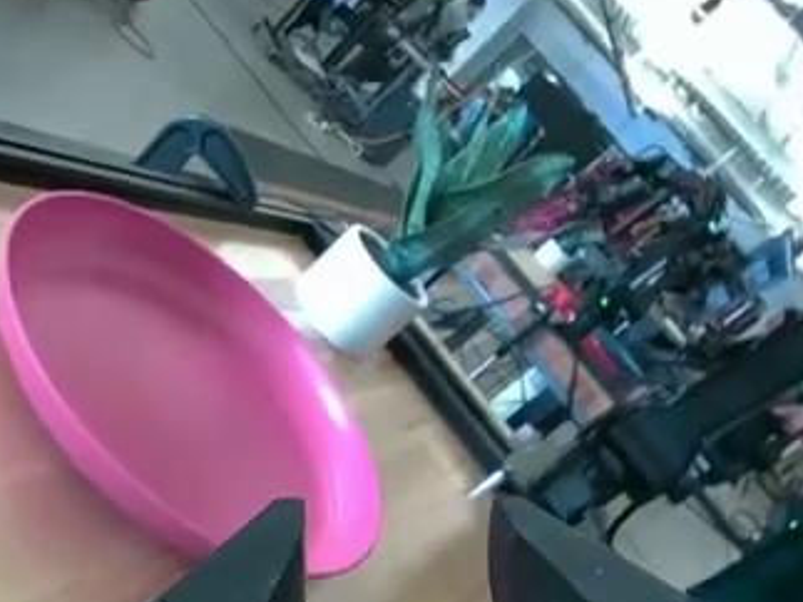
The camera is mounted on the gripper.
How far apart are the fingertips and the pink plate at (182, 391)?
351 mm.

